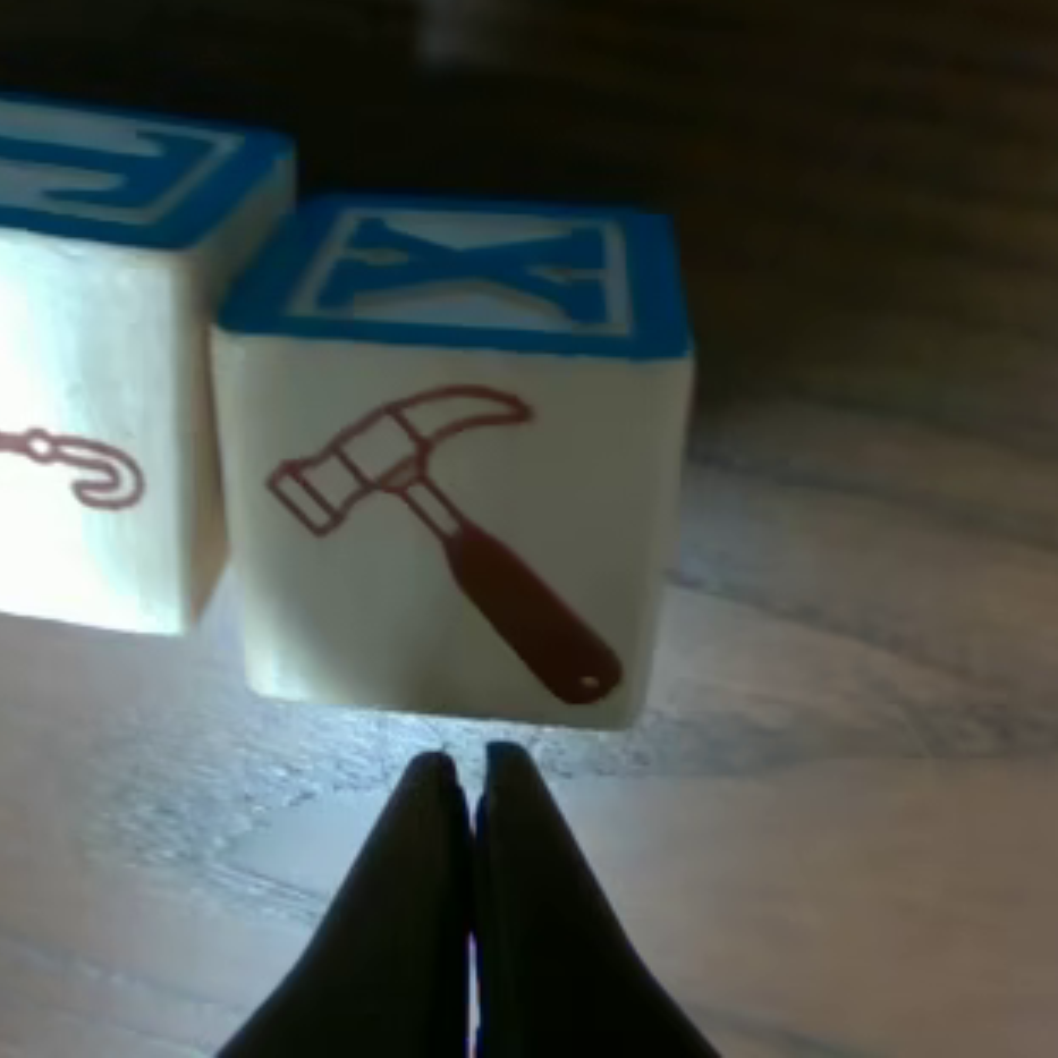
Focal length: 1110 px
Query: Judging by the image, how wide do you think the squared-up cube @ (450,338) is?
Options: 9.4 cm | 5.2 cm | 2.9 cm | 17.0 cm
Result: 2.9 cm
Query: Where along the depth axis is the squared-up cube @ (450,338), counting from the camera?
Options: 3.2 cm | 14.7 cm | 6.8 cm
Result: 6.8 cm
